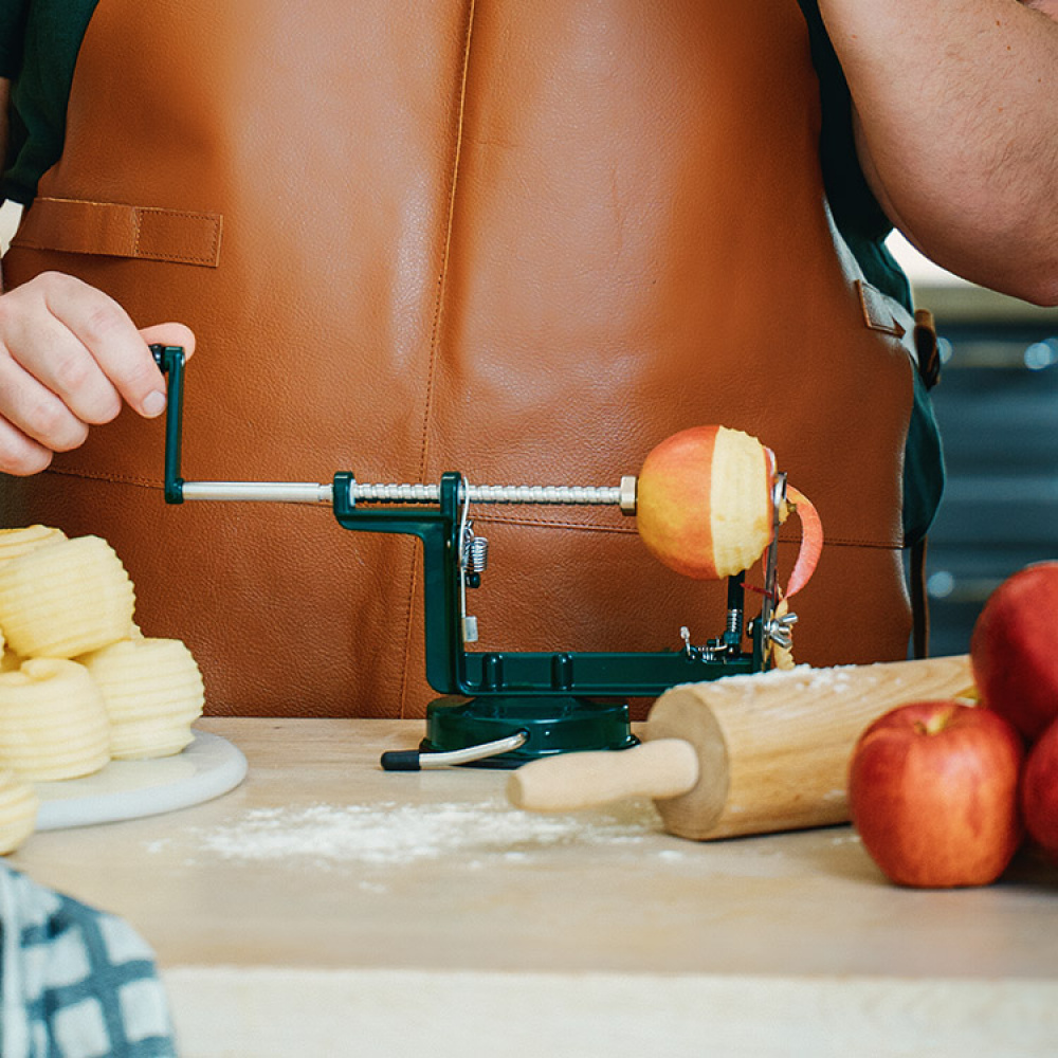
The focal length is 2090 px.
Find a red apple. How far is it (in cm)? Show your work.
Location: (937, 794)
Opposite edges: (927, 703), (948, 887)
Span in pixels = √((948 - 927)² + (887 - 703)²) = 185 px
Actual span ≈ 7.4 cm
Distance = focal length · actual span / span in pixels = 2090 · 7.4 / 185 = 83.6 cm
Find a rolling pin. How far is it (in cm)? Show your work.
Location: (745, 747)
Opposite edges: (513, 804), (970, 687)
Span in pixels = √((970 - 513)² + (804 - 687)²) = 472 px
Actual span ≈ 20.4 cm
Distance = focal length · actual span / span in pixels = 2090 · 20.4 / 472 = 90.3 cm
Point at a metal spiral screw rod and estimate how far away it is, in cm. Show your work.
Location: (417, 493)
Opposite edges: (182, 490), (633, 496)
Span in pixels = √((633 - 182)² + (496 - 490)²) = 451 px
Actual span ≈ 22.5 cm
Distance = focal length · actual span / span in pixels = 2090 · 22.5 / 451 = 104.3 cm
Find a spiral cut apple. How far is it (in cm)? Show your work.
Location: (718, 507)
Opposite edges: (642, 469), (818, 558)
Span in pixels = √((818 - 642)² + (558 - 469)²) = 197 px
Actual span ≈ 9.6 cm
Distance = focal length · actual span / span in pixels = 2090 · 9.6 / 197 = 101.8 cm
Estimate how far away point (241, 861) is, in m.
0.875
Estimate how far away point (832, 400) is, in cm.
126.8
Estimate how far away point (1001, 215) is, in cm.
121.0
